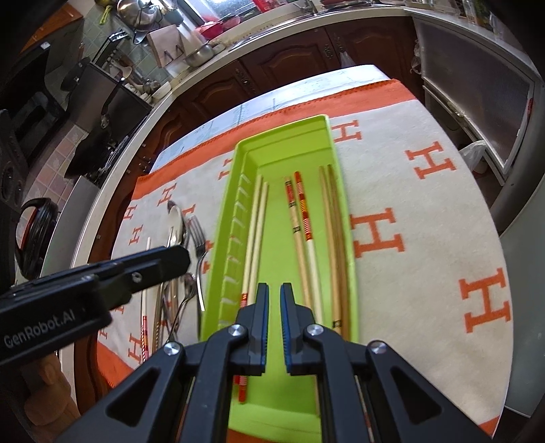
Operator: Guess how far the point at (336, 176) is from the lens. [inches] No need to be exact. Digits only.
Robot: 6
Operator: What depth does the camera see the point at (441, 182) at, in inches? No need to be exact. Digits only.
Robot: 6
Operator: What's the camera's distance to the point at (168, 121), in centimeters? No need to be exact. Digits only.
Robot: 69
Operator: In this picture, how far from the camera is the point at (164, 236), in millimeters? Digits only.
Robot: 308
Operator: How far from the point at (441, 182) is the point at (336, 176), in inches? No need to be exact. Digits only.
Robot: 4
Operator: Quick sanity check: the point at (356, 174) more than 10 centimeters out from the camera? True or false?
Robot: true
